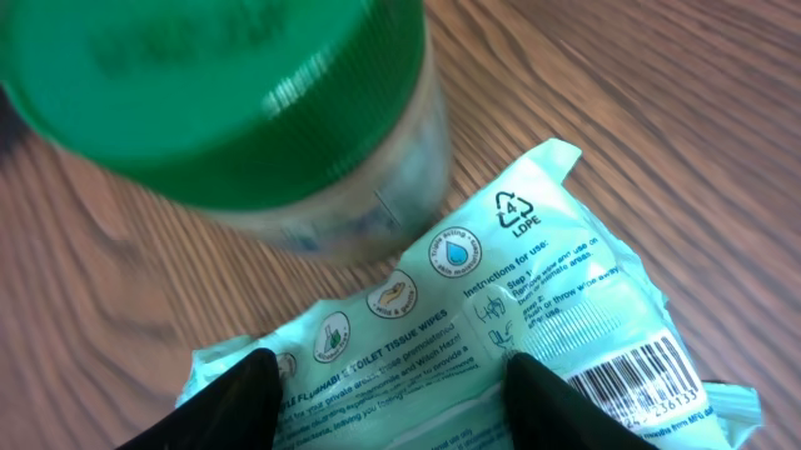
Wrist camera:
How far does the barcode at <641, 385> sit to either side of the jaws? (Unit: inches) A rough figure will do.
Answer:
Right 2 in.
